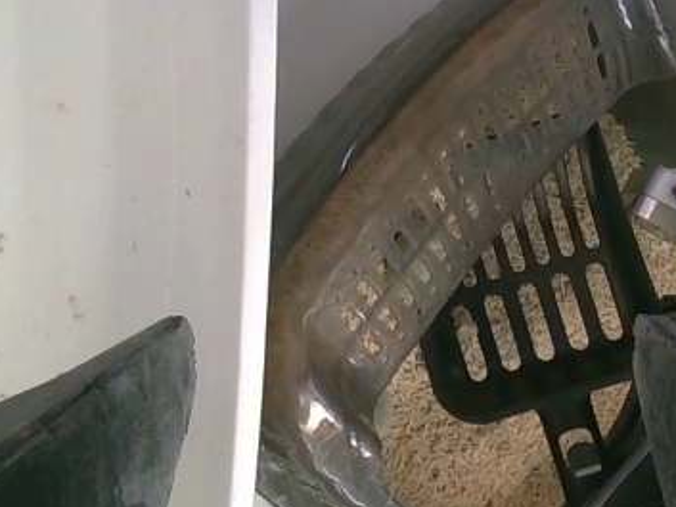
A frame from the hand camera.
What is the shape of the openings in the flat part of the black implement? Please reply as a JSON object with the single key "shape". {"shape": "elongated slots with rounded ends"}
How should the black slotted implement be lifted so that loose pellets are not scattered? Slowly, by its handle, keeping it level.
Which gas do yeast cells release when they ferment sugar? Yeast cells release carbon dioxide when they ferment sugar.
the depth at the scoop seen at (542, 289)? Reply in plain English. The photo places the scoop seen at (542, 289) at a depth of 30.3 cm.
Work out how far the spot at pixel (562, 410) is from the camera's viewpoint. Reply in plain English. The spot at pixel (562, 410) lies at roughly 29.7 cm from the camera.
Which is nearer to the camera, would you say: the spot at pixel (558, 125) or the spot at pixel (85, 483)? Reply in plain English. Measured from the camera, the closer of the spot at pixel (558, 125) and the spot at pixel (85, 483) is the spot at pixel (85, 483).
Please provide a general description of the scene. A grey, semi-transparent container with a perforated, curved rim holds a layer of tan pellets, on which a black slotted implement is resting. A white panel with a few small marks occupies the left side of the view. Dark gripper fingers are visible at the left and right edges.
